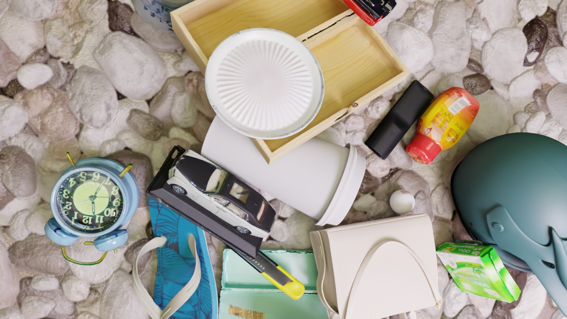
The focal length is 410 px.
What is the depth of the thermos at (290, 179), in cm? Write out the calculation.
Edge pixels: (210, 124), (356, 197)
Real size across the line of sight: about 24.2 cm
Size in pixels = sqrt((356 - 210)^2 + (197 - 124)^2) = 163 px
Distance from the camera = focal length * real size / size in pixels = 410 * 24.2 / 163 = 60.9 cm
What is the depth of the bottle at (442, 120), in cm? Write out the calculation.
Edge pixels: (470, 93), (413, 159)
Real size across the line of sight: about 14.4 cm
Size in pixels = sqrt((470 - 413)^2 + (159 - 93)^2) = 87 px
Distance from the camera = focal length * real size / size in pixels = 410 * 14.4 / 87 = 67.9 cm
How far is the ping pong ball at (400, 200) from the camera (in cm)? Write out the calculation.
Edge pixels: (389, 202), (415, 202)
Real size across the line of sight: about 4.4 cm
Size in pixels = 415 - 389 = 26 px
Distance from the camera = focal length * real size / size in pixels = 410 * 4.4 / 26 = 69.4 cm
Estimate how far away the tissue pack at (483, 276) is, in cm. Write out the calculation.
Edge pixels: (436, 248), (518, 298)
Real size across the line of sight: about 15.6 cm
Size in pixels = sqrt((518 - 436)^2 + (298 - 248)^2) = 96 px
Distance from the camera = focal length * real size / size in pixels = 410 * 15.6 / 96 = 66.6 cm
